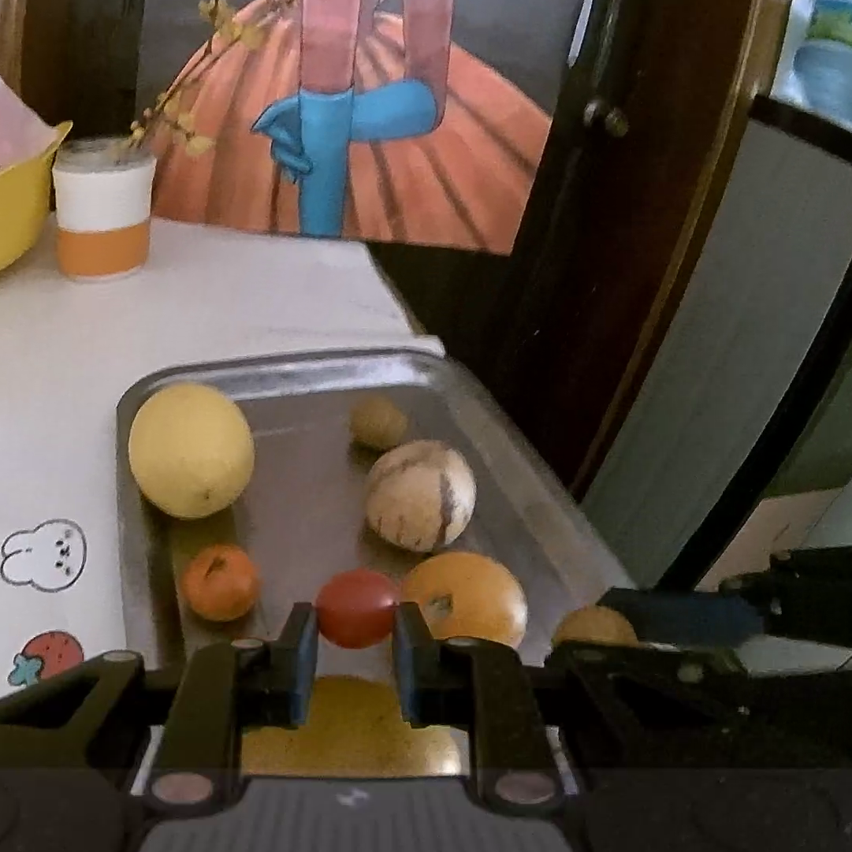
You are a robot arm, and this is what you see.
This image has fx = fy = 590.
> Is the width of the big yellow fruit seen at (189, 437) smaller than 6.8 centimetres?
Yes.
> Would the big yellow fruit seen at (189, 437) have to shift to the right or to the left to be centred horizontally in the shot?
Right.
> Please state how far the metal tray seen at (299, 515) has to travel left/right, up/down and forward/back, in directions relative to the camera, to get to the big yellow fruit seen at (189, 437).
Left: 4.0 centimetres, up: 3.3 centimetres and back: 4.2 centimetres.
